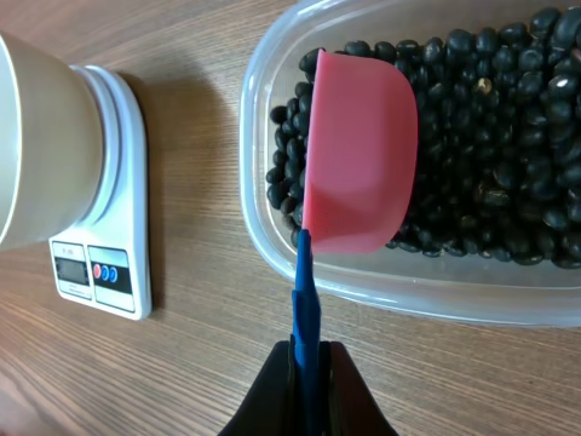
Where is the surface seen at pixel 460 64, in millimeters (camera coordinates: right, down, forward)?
(71, -64, 160)

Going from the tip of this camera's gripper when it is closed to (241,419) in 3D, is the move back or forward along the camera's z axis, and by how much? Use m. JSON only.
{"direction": "back", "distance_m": 0.035}

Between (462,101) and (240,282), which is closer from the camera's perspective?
(462,101)

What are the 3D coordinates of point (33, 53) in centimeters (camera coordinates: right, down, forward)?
(-17.4, -11.1, 27.4)

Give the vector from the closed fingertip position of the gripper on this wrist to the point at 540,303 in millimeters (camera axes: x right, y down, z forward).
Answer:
(69, -9, 17)

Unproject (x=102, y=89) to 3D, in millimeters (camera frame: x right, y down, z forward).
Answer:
(-151, -103, 321)

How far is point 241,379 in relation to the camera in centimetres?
28.8

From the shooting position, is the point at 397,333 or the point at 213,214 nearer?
the point at 397,333

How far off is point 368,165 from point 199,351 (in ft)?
0.816

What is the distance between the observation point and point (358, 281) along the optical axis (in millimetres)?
150

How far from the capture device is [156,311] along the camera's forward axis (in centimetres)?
34.7

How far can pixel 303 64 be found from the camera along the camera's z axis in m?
0.172

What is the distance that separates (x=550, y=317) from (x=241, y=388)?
0.231 meters

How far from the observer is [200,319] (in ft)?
1.025

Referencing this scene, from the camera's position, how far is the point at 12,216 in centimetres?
26.0

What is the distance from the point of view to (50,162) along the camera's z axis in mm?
265

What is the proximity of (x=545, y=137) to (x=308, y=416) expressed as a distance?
135 mm

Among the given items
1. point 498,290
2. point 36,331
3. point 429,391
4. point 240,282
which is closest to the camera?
point 498,290

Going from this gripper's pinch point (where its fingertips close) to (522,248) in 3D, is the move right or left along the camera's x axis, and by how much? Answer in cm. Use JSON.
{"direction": "right", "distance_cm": 8.0}

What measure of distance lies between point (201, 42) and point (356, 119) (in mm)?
223

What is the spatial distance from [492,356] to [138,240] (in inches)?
10.59

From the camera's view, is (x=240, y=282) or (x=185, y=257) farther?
(x=185, y=257)

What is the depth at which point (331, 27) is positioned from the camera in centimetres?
15.8

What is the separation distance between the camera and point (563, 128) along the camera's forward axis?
0.136 meters

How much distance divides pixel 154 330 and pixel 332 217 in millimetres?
281

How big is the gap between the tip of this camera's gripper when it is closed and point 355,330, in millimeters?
142

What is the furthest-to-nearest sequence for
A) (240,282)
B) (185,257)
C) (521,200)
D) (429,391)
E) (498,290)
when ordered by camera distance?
(185,257) > (240,282) > (429,391) > (521,200) > (498,290)
